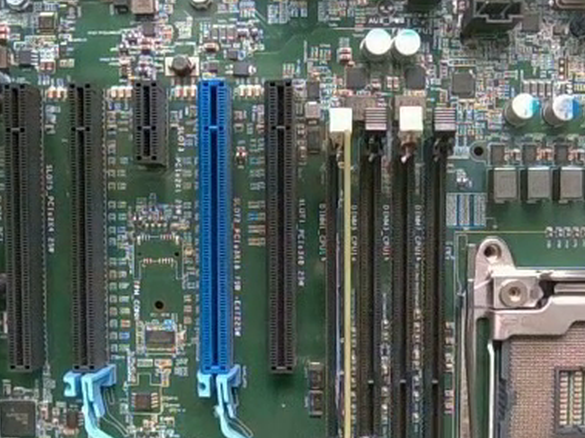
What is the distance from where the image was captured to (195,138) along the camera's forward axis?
0.20m

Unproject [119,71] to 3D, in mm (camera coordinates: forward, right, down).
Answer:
(198, -55, -47)

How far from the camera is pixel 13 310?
19.0 cm

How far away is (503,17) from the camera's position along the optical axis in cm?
18.4

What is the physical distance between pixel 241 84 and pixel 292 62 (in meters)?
0.02

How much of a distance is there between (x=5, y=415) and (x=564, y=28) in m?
0.22

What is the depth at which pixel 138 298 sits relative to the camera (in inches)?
7.71

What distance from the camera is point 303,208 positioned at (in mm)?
194

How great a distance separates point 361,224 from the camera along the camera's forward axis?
7.57 inches

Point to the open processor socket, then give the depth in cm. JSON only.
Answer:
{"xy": [579, 398], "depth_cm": 18.8}

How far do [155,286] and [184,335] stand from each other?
0.02 m

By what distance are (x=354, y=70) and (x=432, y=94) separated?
26 millimetres

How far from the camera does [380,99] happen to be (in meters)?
0.19

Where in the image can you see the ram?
[346,309]

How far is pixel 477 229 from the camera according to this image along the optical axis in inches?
7.58

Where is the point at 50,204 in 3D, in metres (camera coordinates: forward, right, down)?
(0.197, -0.078, -0.005)
